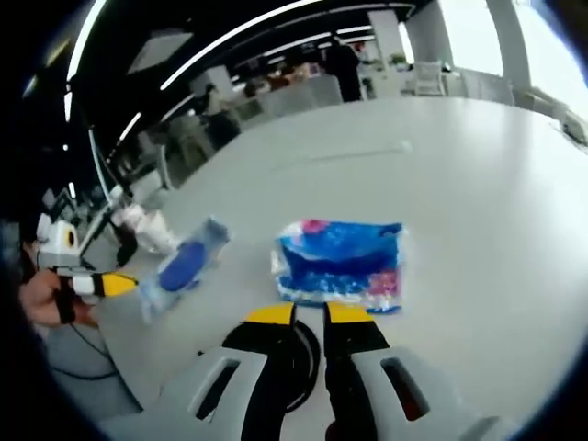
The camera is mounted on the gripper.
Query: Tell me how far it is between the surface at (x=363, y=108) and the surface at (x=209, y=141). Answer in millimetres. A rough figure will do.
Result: 3675 mm
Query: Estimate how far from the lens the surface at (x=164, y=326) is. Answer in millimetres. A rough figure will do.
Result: 196 mm
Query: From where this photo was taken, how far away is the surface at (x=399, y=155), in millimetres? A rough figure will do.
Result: 332 mm
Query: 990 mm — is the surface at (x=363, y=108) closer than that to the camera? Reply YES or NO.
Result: YES
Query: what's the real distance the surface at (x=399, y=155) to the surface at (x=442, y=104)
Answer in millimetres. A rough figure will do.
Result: 538 mm
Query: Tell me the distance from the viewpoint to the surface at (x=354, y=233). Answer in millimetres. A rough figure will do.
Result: 223 mm
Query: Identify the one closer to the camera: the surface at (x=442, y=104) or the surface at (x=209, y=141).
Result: The surface at (x=442, y=104)
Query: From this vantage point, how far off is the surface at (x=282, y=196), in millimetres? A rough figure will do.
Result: 345 mm
